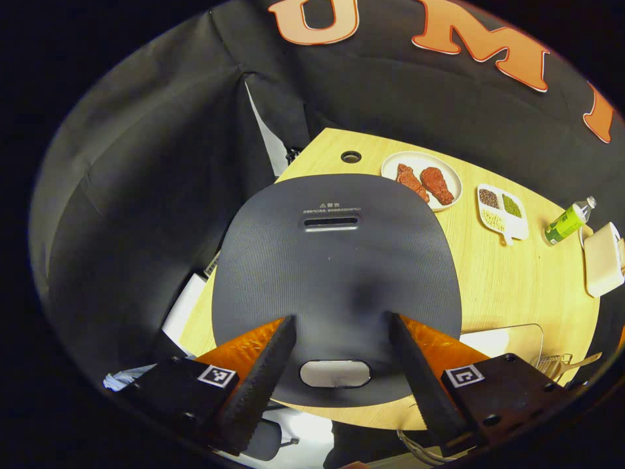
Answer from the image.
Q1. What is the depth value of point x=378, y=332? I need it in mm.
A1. 145 mm

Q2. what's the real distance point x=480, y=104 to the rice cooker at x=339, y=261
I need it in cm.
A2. 61.5 cm

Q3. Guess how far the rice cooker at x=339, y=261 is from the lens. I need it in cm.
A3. 18.0 cm

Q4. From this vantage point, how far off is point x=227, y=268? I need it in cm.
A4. 19.4 cm

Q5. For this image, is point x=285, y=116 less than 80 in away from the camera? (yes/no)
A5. yes

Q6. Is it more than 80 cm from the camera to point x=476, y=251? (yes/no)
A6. no

